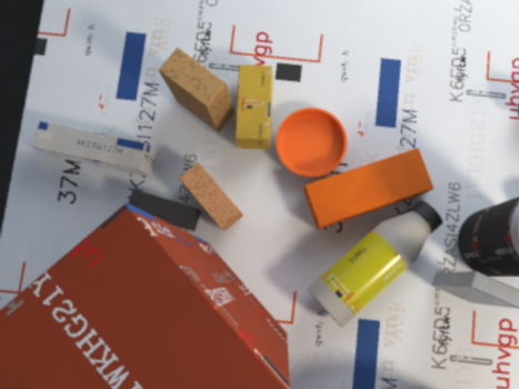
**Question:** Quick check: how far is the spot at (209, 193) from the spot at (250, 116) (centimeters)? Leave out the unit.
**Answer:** 8.3

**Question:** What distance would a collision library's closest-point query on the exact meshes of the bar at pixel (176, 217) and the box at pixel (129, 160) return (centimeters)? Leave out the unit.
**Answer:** 1.8

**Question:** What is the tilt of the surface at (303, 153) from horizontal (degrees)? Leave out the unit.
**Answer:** 0

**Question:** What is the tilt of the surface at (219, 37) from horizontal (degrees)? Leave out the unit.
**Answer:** 0

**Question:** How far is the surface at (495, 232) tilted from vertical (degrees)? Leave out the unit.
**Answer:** 0

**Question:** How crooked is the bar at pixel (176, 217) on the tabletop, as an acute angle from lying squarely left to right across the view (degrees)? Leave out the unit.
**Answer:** 17

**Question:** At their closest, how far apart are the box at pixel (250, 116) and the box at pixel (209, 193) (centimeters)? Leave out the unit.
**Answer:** 4.0

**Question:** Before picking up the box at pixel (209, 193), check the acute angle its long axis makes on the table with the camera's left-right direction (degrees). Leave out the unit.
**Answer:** 50

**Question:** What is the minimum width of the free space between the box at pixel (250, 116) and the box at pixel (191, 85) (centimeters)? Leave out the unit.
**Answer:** 0.5

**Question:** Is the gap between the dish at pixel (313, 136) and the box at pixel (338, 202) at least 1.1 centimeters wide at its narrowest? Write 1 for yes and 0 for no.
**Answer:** 0

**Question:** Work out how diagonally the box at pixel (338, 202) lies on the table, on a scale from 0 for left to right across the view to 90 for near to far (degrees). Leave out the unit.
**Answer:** 18

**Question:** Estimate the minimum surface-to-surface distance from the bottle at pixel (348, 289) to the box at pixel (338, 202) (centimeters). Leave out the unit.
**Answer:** 0.6

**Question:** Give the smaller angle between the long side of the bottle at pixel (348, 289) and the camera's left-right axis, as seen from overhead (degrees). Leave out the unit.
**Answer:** 41

